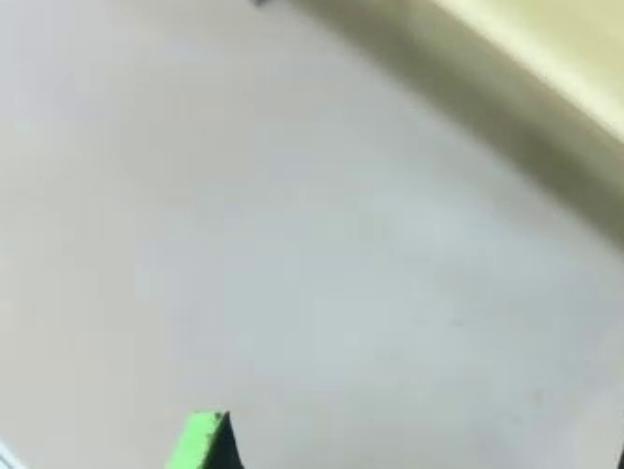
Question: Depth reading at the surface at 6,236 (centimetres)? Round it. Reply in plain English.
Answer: The z-distance from the camera to the surface at 6,236 is 51 cm.

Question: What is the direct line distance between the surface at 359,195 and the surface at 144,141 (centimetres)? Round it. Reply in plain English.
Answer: In the real scene, the surface at 359,195 and the surface at 144,141 are separated by 17 cm, point to point.

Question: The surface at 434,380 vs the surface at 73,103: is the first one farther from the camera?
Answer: no

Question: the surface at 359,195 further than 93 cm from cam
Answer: no

